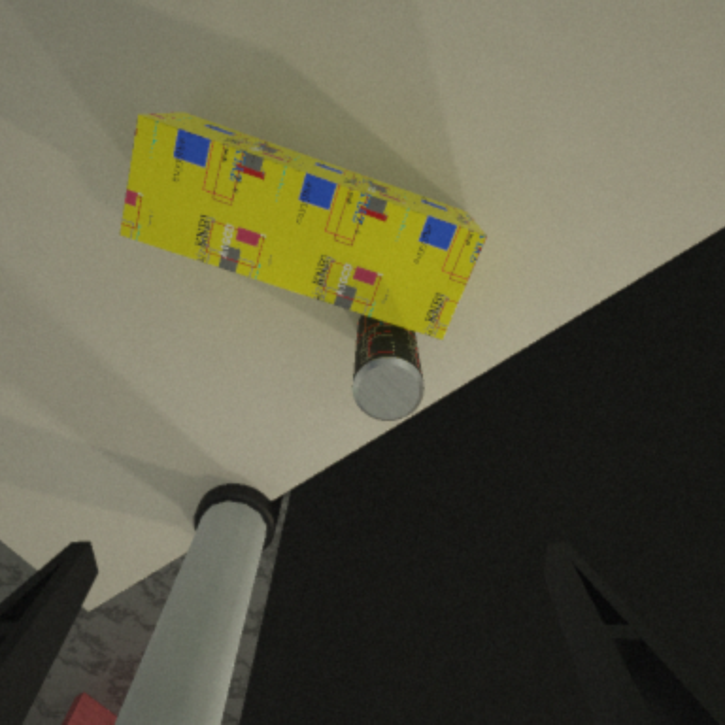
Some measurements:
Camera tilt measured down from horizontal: 65°
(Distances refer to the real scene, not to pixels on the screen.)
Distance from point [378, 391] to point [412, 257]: 10.0 centimeters
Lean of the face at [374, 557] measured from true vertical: 0°
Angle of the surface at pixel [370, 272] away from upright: 90°
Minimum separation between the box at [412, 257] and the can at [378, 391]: 1.2 centimeters
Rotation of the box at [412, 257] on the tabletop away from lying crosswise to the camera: 19°
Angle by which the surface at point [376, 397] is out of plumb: 90°
